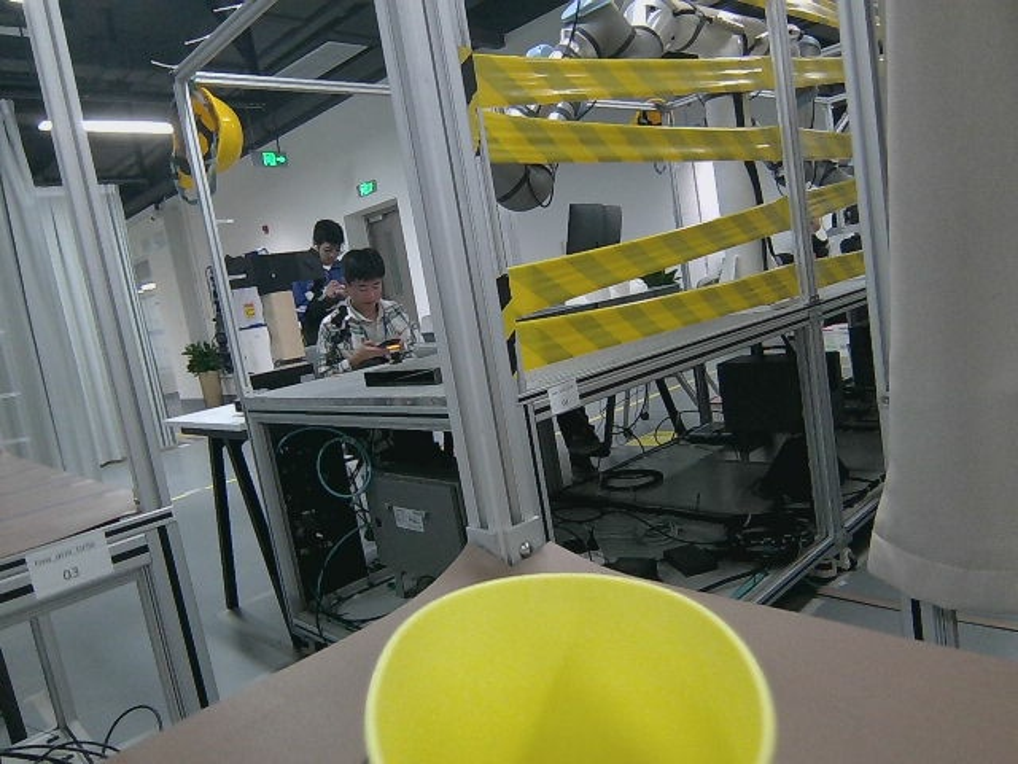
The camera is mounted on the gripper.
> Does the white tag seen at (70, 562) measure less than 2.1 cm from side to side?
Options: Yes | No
No
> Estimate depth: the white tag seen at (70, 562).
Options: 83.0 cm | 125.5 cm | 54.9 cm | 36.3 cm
83.0 cm
